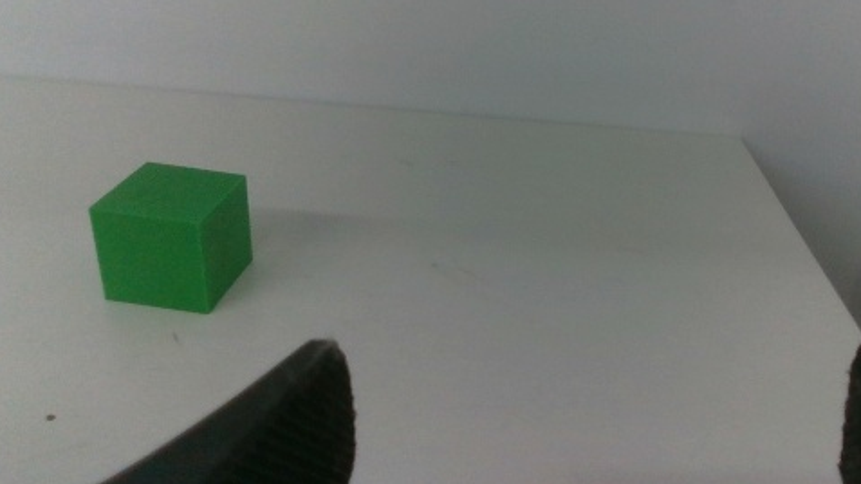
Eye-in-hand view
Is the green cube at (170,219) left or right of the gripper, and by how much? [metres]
Probably 0.18m to the left.
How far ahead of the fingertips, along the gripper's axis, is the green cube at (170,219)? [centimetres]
About 24cm along the axis.
